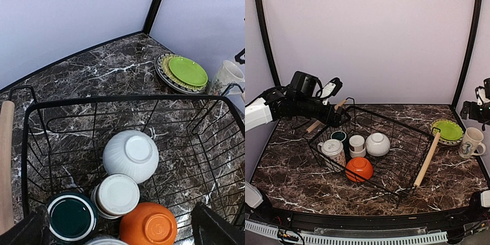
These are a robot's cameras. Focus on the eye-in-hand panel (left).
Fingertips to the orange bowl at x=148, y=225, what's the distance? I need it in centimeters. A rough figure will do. 21 centimeters away.
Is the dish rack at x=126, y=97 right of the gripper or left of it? Right, no doubt.
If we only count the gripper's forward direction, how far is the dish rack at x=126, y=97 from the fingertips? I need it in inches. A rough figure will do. Something like 9 inches.
